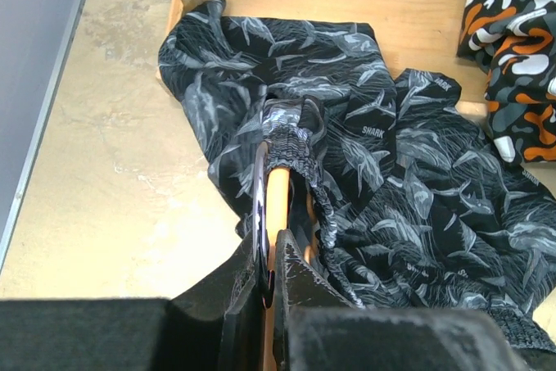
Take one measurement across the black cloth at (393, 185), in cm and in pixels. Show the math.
Actual size ~ 52.3 cm
Endpoints: (165, 41), (553, 287)
Size in pixels = sqrt((553 - 165)**2 + (287 - 41)**2) = 459 px
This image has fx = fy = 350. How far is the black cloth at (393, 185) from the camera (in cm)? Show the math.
Depth = focal length * actual size / size in pixels = 350 * 52.3 / 459 = 39.9 cm
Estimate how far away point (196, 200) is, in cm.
43.9
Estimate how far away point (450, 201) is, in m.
0.408
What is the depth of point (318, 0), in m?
0.486
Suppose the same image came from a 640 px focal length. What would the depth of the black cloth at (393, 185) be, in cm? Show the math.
Depth = focal length * actual size / size in pixels = 640 * 52.3 / 459 = 72.9 cm
